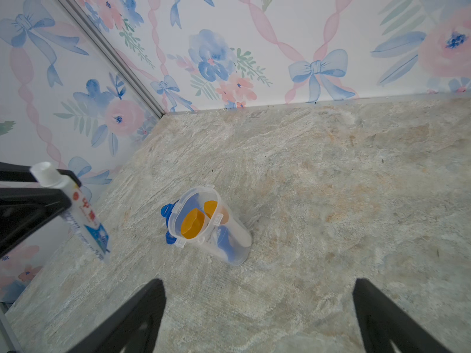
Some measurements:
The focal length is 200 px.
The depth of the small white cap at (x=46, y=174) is fourteen centimetres.
